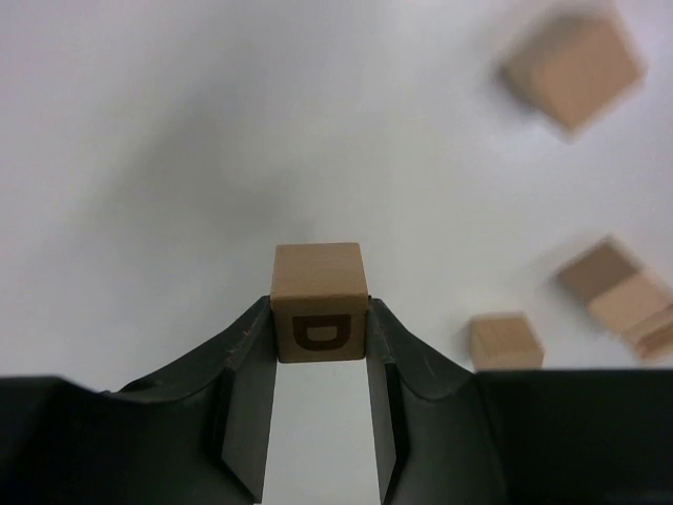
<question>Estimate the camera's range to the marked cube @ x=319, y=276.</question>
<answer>13.5 cm</answer>
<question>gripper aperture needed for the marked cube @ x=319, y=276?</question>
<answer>3.0 cm</answer>
